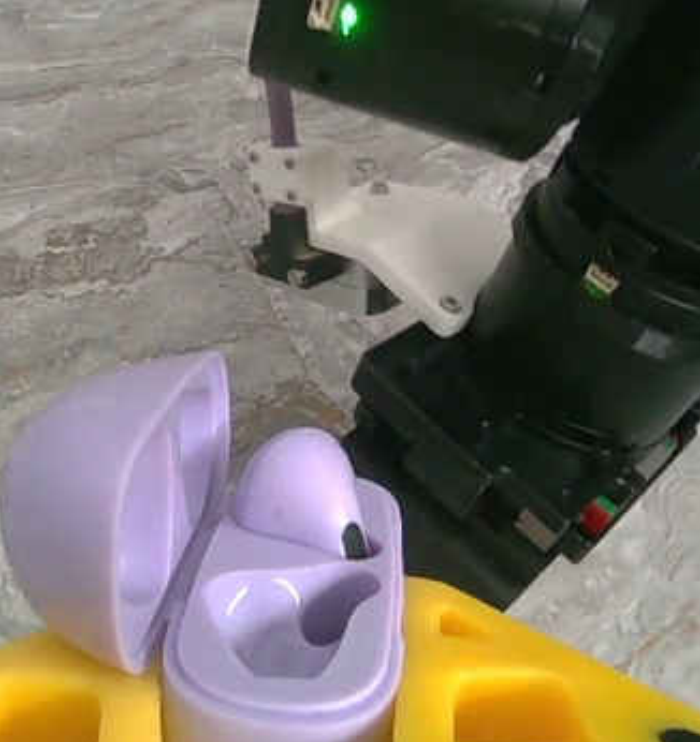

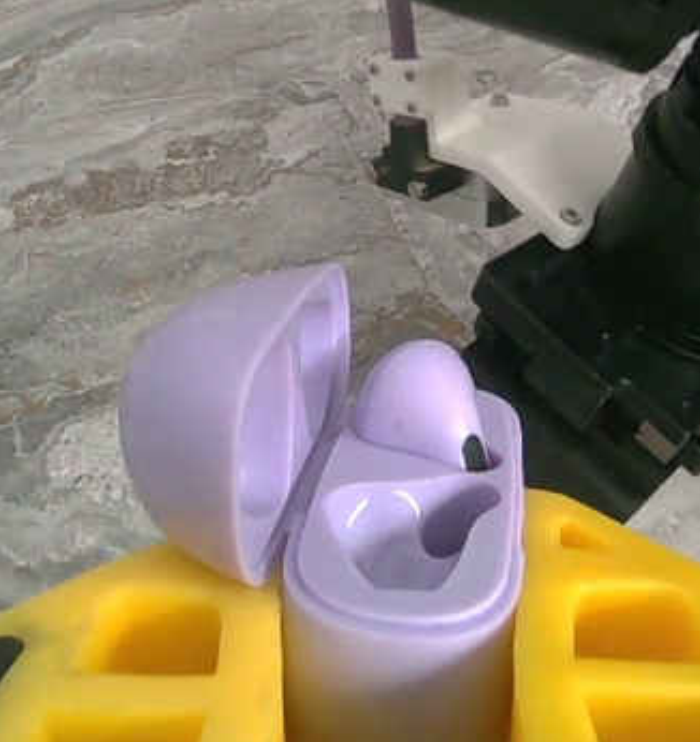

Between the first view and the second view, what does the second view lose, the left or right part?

Right

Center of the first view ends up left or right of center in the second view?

Right

